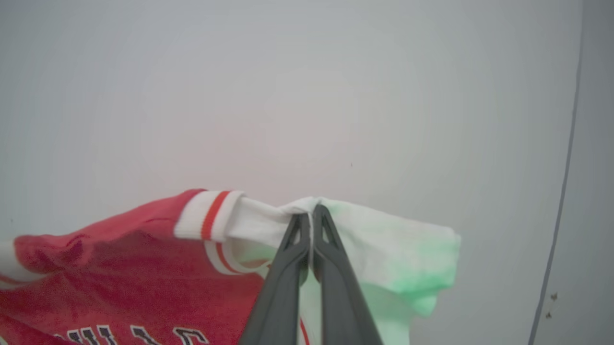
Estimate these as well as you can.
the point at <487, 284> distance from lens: 30.4 cm.
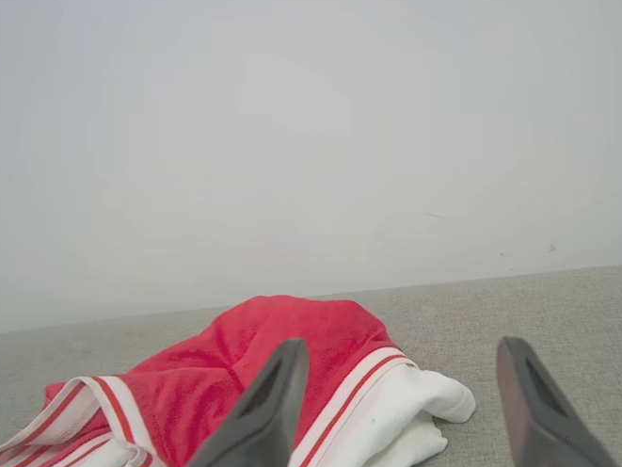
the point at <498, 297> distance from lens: 37.6 cm.
